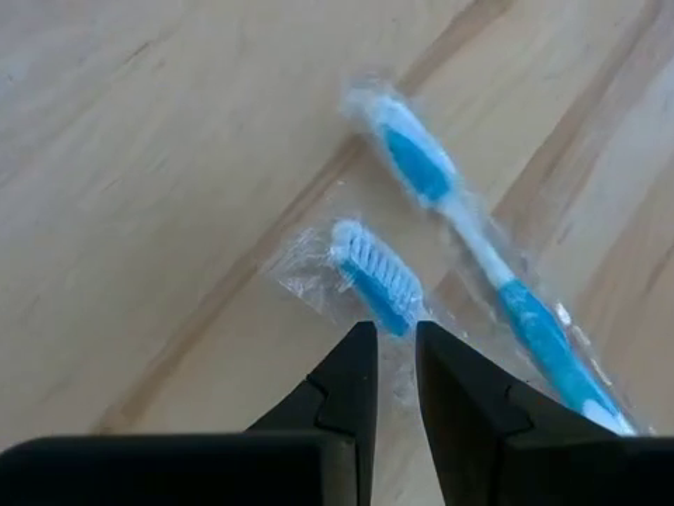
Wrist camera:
What distance is the point at (389, 35) from the camera at? Use m.
The depth is 0.121m.
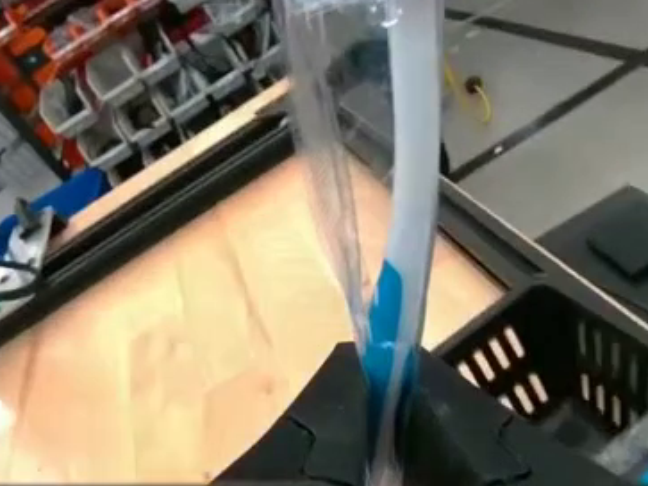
What distance is the point at (297, 306) from the camera at? Use m.
The depth is 0.340m.
